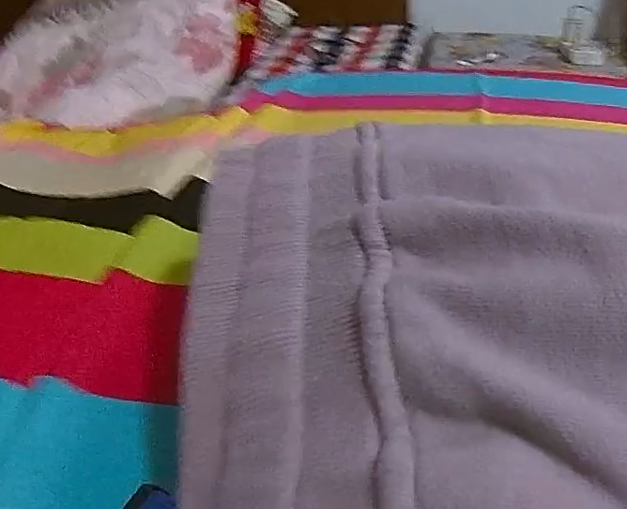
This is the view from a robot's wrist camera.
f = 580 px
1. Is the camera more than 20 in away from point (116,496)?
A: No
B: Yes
A
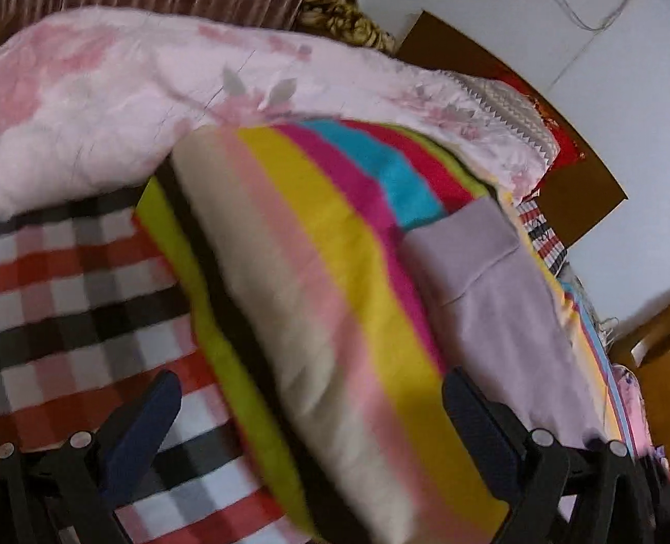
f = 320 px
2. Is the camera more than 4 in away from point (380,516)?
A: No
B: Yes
B
